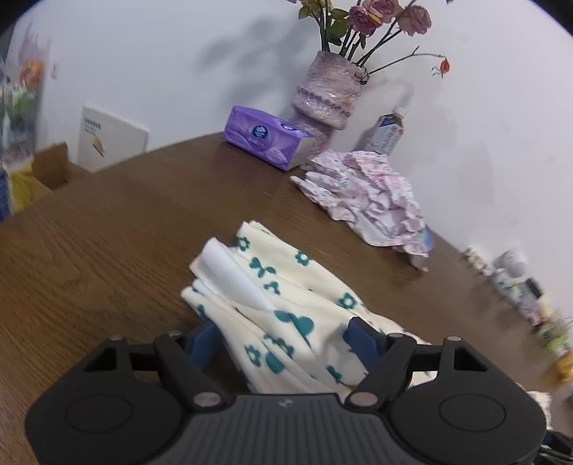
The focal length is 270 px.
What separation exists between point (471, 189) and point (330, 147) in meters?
0.395

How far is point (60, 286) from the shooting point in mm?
129

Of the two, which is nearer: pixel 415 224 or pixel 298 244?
pixel 298 244

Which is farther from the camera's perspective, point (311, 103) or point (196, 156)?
point (311, 103)

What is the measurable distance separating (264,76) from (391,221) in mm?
499

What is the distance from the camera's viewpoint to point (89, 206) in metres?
0.190

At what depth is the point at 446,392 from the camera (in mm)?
54

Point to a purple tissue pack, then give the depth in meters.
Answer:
(265, 137), 0.407 meters

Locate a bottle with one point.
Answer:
[386,132]

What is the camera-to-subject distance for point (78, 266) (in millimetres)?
147

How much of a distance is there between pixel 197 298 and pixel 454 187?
677mm

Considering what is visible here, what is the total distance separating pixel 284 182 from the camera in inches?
15.76

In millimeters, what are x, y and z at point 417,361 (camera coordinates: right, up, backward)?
(48, -37, -84)

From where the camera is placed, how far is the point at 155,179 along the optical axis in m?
0.263

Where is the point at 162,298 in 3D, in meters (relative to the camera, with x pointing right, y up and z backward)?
(-0.084, -0.027, -0.165)

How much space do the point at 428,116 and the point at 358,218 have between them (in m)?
0.391

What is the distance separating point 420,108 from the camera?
507 mm

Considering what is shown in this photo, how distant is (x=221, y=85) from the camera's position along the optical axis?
59.9cm
